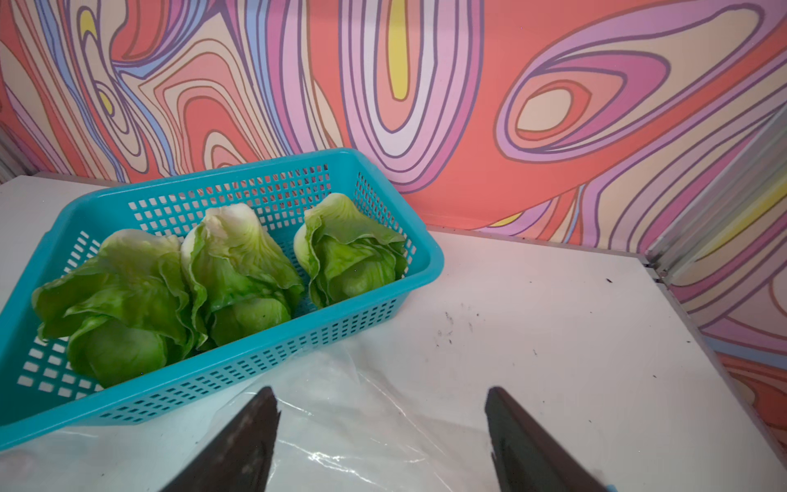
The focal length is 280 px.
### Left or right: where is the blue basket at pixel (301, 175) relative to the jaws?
Hmm, left.

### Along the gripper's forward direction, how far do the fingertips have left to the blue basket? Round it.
The blue basket: 35 centimetres.

